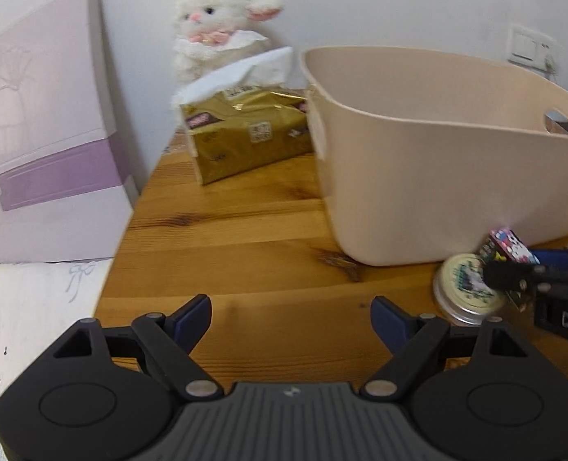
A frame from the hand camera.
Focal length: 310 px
| depth at point 459,67 (inches) | 11 |
| depth to point 102,179 (inches) | 19 |
| distance between point 459,67 and point 102,179 (inches) | 23 |
| point 220,95 observed depth (inches) | 12 |
| point 435,37 distance from lens (inches) | 17 |
